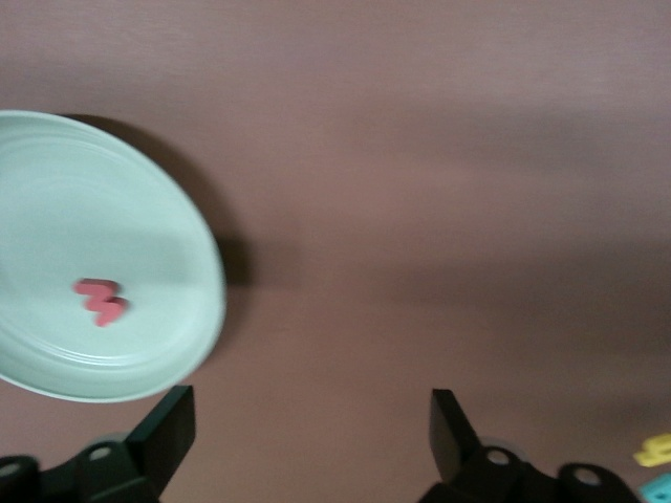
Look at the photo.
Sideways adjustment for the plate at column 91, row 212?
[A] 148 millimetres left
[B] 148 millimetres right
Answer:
A
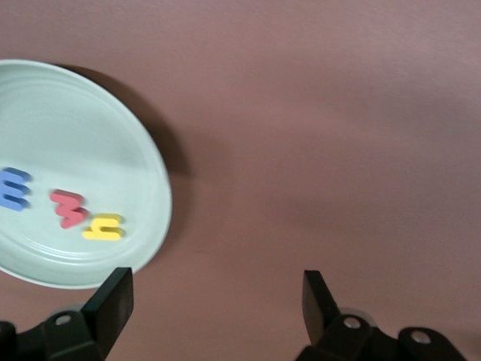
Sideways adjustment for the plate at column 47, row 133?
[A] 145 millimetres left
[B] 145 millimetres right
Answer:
A
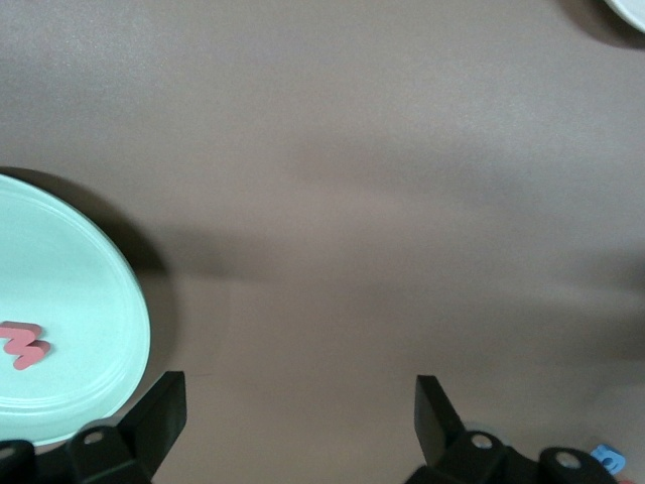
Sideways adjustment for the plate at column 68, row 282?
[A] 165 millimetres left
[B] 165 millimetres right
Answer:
A
